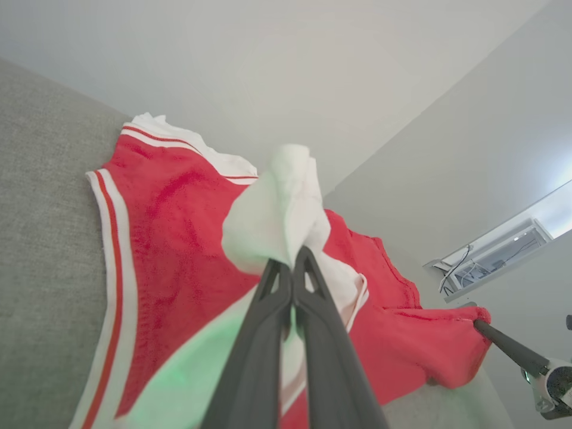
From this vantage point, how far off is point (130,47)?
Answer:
The camera is 36.9 cm from point (130,47).
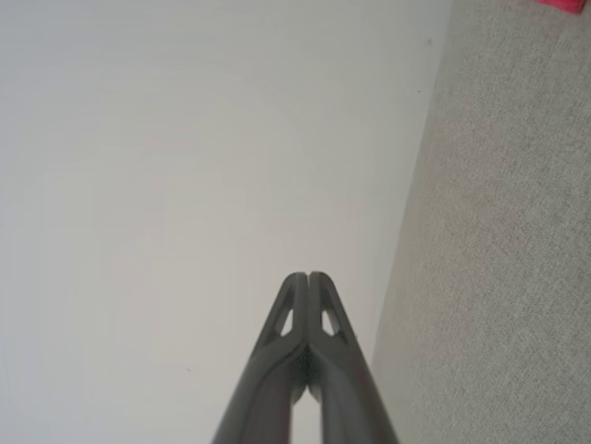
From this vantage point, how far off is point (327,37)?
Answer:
The camera is 50.2 cm from point (327,37).
